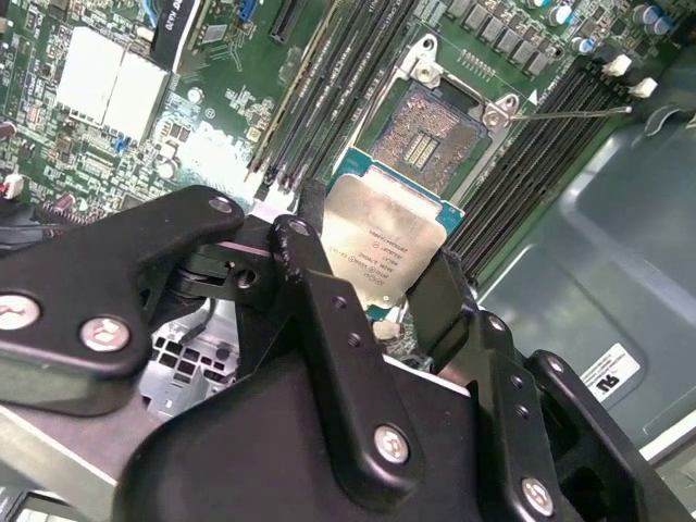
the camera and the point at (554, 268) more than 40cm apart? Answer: no
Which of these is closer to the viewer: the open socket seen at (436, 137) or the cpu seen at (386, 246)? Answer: the cpu
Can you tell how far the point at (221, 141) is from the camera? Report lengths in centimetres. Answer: 24cm
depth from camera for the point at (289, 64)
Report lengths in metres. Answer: 0.22m
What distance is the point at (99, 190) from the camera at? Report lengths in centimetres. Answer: 25cm
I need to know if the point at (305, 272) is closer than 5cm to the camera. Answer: no
